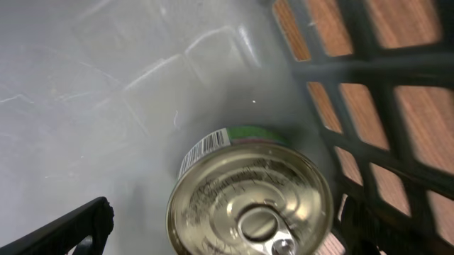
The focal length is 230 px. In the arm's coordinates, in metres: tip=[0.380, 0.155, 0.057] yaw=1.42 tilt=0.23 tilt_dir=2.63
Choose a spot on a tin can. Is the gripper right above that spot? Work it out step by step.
Tin can: pixel (250, 207)
Going straight down, the gripper lands at: (224, 201)
Error right in the picture ≈ 0.011 m
Error up in the picture ≈ -0.002 m
Picture right, in the arm's axes = (cos(yaw), sin(yaw)) = (cos(1.42), sin(1.42)) = (0.150, 0.989)
Picture up, in the arm's axes = (-sin(yaw), cos(yaw)) = (-0.989, 0.150)
Move = error right × picture right + error up × picture up = 0.011 × (0.150, 0.989) + (-0.002) × (-0.989, 0.150) = (0.004, 0.011) m
New position = tip + move = (0.380, 0.155) + (0.004, 0.011) = (0.384, 0.166) m
Length of the move = √(0.004² + 0.011²) = 0.012 m
Lined up (within 0.02 m)? 0.012 < 0.02, so yes
